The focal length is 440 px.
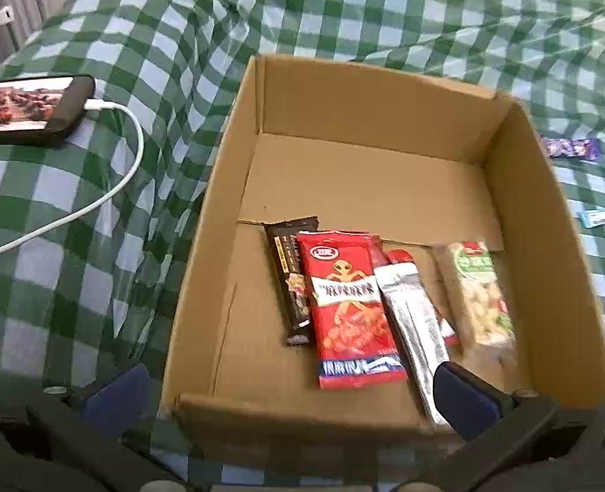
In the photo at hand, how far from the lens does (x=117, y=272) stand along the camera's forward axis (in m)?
0.326

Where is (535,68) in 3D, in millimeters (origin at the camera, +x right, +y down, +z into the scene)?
(349, -267, 551)

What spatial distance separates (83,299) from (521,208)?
38.0cm

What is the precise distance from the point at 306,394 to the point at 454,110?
310 mm

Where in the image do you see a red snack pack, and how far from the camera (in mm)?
(351, 313), 319 mm

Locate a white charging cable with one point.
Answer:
[118,183]

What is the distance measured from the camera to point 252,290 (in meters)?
0.350

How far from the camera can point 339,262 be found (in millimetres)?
346

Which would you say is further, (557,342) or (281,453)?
(557,342)

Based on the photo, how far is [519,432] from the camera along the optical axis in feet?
0.242

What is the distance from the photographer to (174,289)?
0.375m

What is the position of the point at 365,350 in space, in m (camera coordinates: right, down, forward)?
(0.045, 0.074, 0.302)

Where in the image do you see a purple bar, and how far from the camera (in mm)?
(571, 148), 517 mm

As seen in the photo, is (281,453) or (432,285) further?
(432,285)

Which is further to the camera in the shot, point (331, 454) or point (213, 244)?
point (213, 244)

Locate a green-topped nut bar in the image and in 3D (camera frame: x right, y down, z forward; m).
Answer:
[481,299], at (0.144, 0.043, 0.330)

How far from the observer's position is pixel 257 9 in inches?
22.53

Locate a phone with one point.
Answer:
(6, 108)

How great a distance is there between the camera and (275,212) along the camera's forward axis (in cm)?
40.1

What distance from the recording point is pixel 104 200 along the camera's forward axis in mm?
256

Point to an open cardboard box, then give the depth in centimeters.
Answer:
[560, 241], 30.5 centimeters

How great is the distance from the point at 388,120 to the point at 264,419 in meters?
0.338

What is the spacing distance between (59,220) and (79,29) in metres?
0.253
